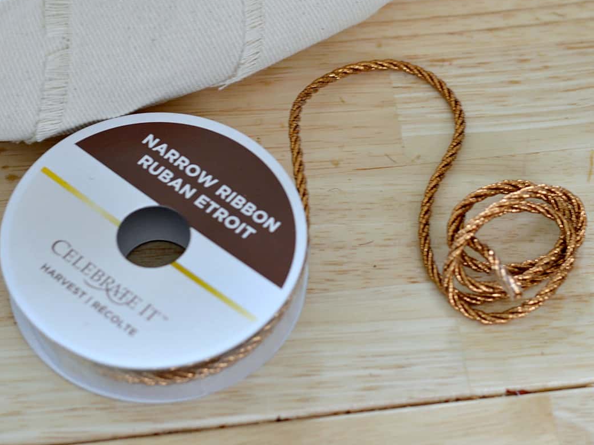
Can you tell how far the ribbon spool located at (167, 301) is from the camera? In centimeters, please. 28.3 centimeters
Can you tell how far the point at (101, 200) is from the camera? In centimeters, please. 29.5 centimeters
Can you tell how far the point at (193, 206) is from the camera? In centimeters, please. 29.6 centimeters
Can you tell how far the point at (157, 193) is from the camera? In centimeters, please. 29.8 centimeters
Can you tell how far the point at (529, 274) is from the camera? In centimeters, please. 29.9 centimeters
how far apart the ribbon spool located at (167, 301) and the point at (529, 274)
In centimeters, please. 8.4 centimeters
